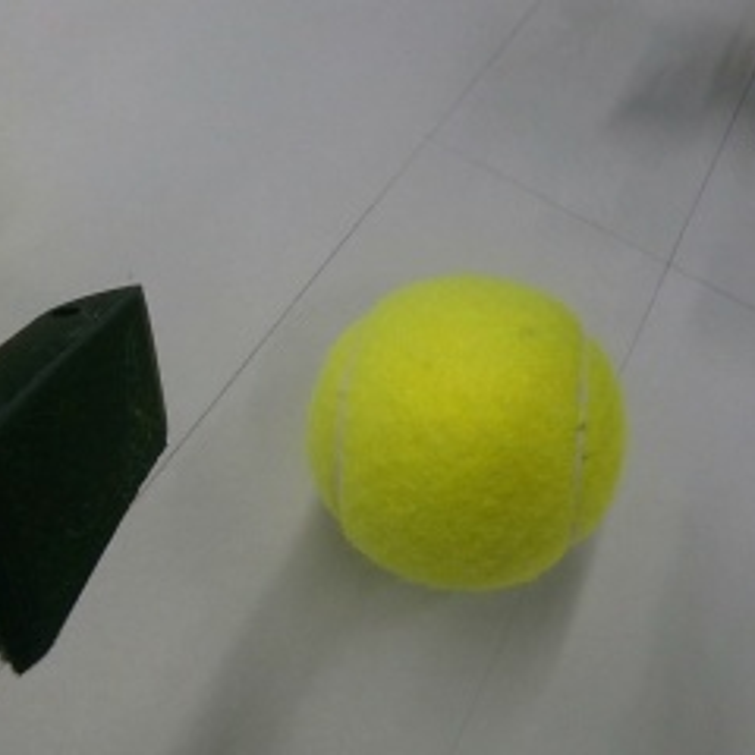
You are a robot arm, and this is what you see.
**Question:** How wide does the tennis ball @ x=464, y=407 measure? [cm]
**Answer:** 6.2 cm

